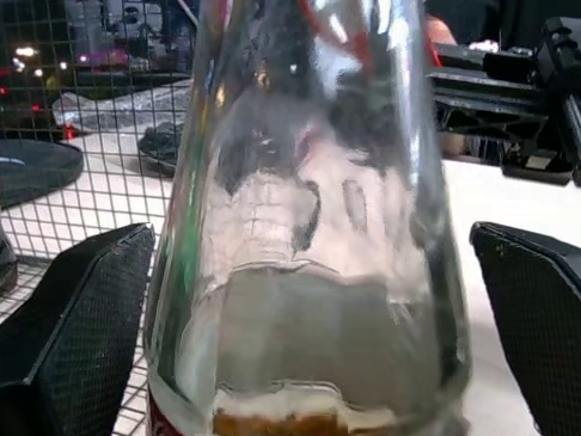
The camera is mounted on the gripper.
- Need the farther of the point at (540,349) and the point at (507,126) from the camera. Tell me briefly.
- Farther: the point at (507,126)
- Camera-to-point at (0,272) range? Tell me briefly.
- About 29.2cm.
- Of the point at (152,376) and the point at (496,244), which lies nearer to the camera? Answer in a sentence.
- The point at (152,376) sits closer.
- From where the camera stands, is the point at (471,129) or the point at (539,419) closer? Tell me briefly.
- Going with the point at (539,419).
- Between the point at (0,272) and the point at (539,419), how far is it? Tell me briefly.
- Close to 31.0cm.
